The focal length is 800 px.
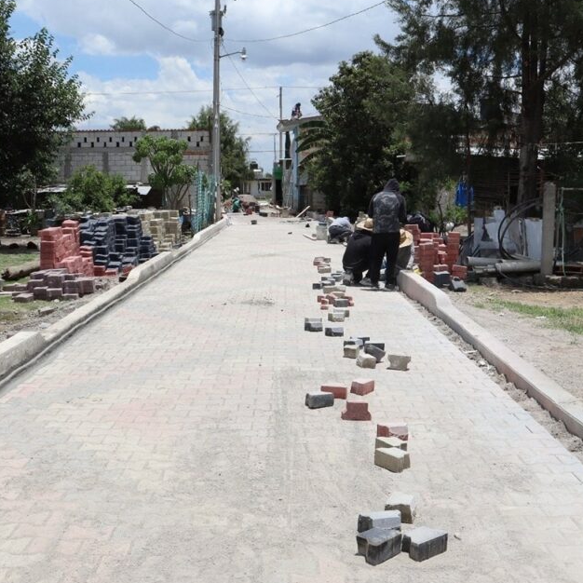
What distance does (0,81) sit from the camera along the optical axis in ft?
71.7

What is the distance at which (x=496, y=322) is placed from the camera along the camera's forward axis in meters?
10.4

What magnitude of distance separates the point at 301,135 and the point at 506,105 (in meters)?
29.7

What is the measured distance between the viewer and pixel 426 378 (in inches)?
284

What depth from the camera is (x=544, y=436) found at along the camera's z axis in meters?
5.53

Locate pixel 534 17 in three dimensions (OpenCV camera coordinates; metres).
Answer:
(5.34, -6.03, 17.78)

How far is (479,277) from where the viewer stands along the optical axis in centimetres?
1684

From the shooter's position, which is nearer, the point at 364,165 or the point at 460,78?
the point at 460,78

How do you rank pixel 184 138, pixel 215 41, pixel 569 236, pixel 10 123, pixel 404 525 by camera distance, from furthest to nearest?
pixel 184 138, pixel 215 41, pixel 10 123, pixel 569 236, pixel 404 525

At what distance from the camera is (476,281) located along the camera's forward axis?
16.8 meters

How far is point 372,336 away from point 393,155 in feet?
94.5

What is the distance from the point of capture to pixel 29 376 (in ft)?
23.0

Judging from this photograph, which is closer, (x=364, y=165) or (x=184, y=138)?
(x=364, y=165)

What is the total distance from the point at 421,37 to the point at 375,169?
57.5ft

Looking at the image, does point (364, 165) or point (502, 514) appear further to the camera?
point (364, 165)

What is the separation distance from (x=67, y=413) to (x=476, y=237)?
633 inches

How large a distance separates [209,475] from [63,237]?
10180 millimetres

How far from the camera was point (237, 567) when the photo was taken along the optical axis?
3.59m

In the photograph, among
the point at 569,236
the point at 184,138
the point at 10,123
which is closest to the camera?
the point at 569,236

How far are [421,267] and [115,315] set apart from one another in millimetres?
5971

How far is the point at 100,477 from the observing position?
4.66 metres

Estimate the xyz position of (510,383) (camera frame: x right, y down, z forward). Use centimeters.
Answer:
(194, 81, 707)

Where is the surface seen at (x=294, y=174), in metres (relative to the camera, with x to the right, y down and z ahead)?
(0.23, -8.17, 56.28)
